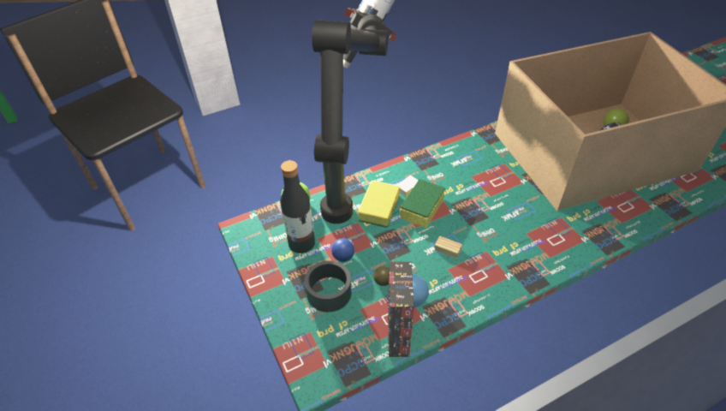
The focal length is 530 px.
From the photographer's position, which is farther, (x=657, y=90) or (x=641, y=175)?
(x=657, y=90)

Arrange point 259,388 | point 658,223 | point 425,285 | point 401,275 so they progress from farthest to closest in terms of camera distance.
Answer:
point 259,388
point 658,223
point 425,285
point 401,275

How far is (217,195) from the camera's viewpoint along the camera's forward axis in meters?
2.55

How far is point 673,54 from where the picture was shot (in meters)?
1.28

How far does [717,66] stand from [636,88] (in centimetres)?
41.7

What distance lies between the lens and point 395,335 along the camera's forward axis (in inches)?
36.22

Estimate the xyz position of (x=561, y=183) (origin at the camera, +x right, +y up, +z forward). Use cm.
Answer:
(44.4, 4.9, 117.9)

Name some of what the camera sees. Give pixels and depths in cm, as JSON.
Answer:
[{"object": "ball", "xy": [381, 276], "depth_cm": 106.0}, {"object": "sponge", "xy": [378, 204], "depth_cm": 120.1}, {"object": "block", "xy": [407, 186], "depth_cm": 125.9}]

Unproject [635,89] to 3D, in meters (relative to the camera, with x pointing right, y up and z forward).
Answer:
(0.739, 0.314, 1.426)

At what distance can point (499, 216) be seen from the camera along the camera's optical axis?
1213 mm

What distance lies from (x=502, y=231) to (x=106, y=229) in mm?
1936

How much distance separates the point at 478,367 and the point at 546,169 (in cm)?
96.9

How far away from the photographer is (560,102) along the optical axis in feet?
4.61

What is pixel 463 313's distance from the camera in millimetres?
1039

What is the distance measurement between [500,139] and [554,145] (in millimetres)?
242

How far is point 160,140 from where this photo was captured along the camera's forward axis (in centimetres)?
271.9

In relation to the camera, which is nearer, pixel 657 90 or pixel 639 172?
pixel 639 172

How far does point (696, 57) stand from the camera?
165.3 cm
